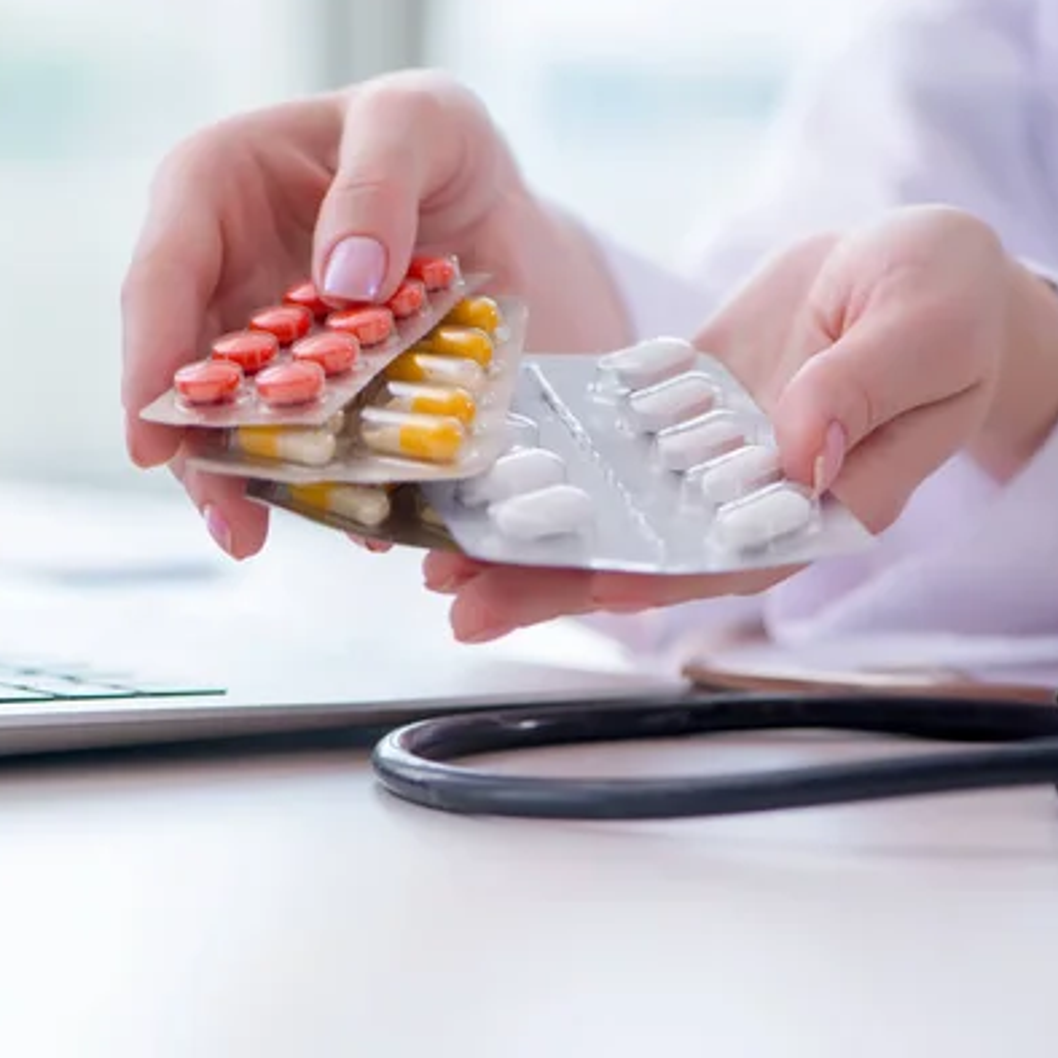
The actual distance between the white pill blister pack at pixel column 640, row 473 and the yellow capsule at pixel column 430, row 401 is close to 5.2 centimetres.
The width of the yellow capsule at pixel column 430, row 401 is 0.7 centimetres.
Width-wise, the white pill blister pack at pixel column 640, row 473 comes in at 5.1 centimetres.
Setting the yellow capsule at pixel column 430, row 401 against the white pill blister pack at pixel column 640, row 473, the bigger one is the white pill blister pack.
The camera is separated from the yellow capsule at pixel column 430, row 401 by 69.0 centimetres.
